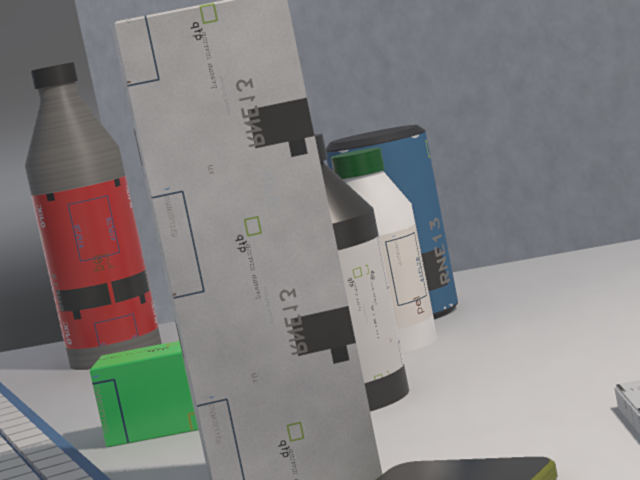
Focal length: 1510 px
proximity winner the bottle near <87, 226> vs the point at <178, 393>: The point at <178, 393>
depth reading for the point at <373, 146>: 0.938 m
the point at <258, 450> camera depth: 0.609 m
